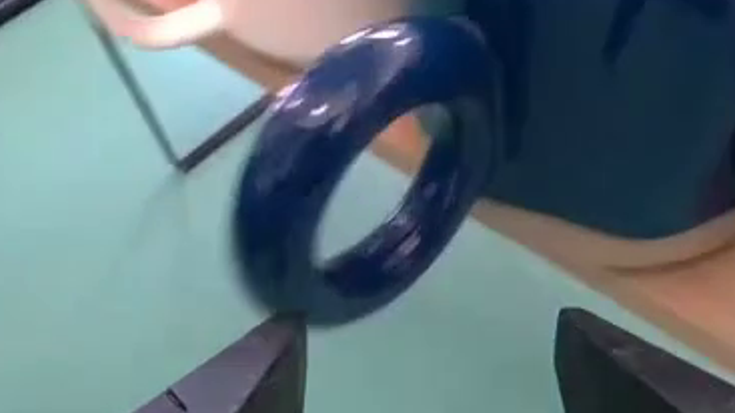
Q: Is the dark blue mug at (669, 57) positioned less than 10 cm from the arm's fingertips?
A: yes
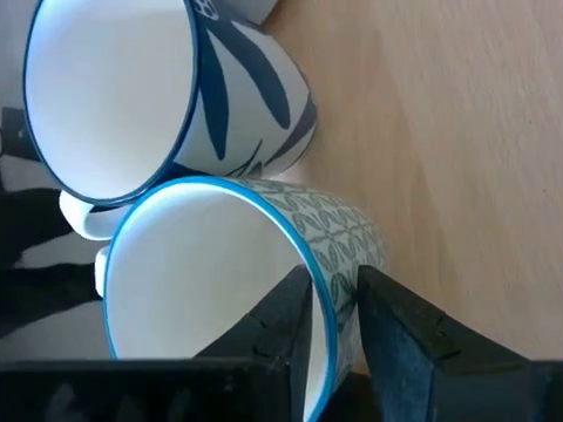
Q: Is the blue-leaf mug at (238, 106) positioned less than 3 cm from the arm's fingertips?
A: no
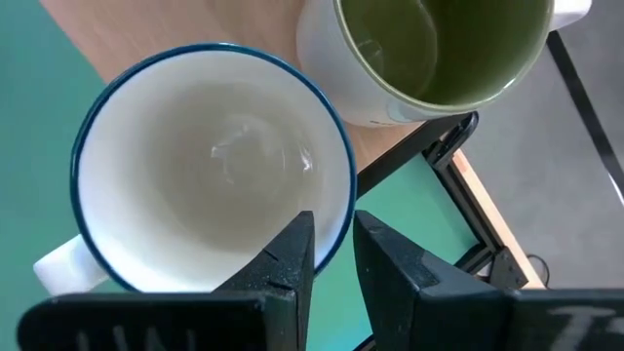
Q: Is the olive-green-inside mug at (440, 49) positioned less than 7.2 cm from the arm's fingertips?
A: no
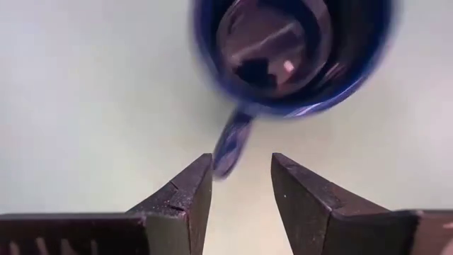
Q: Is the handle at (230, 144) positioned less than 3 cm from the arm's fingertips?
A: no
